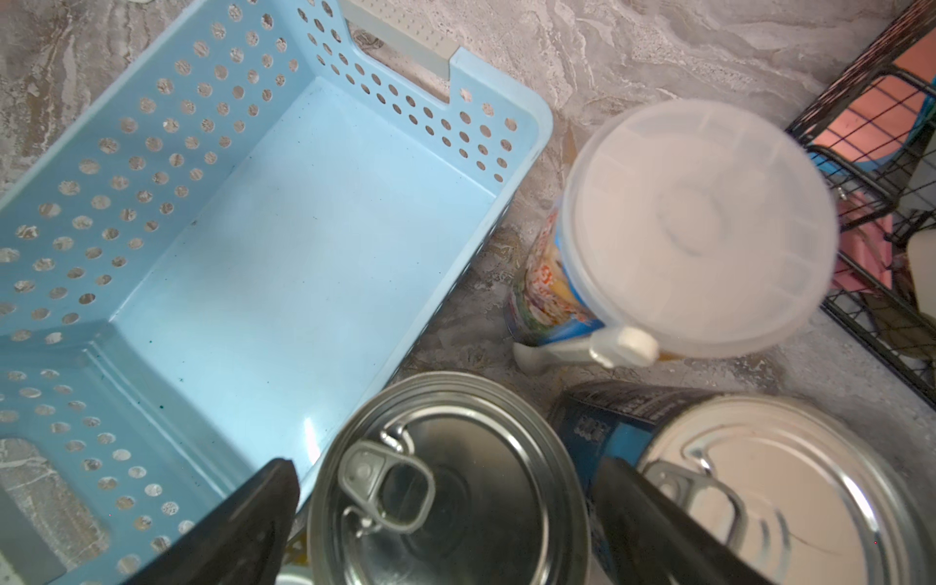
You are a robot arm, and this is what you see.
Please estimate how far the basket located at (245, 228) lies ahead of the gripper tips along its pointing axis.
Looks like 17.4 cm.
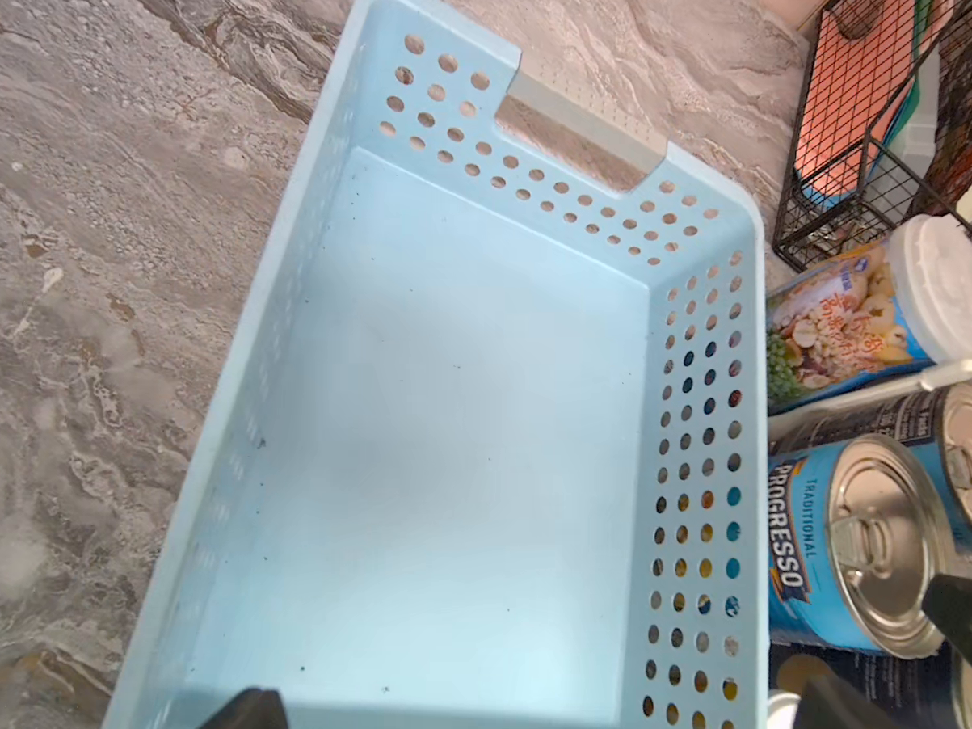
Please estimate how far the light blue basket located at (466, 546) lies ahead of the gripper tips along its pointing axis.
Looks like 13.0 cm.
